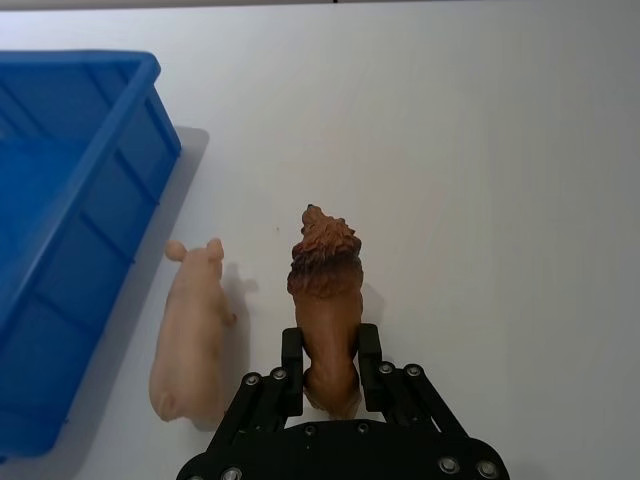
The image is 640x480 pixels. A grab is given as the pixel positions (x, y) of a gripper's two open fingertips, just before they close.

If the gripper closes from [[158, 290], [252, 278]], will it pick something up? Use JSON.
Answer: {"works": true}

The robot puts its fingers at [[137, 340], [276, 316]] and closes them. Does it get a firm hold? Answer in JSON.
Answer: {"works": true}

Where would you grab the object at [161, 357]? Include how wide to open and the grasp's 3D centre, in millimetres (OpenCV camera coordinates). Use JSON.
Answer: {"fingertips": [[153, 329], [259, 328]], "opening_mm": 56, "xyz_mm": [-57, 45, 199]}

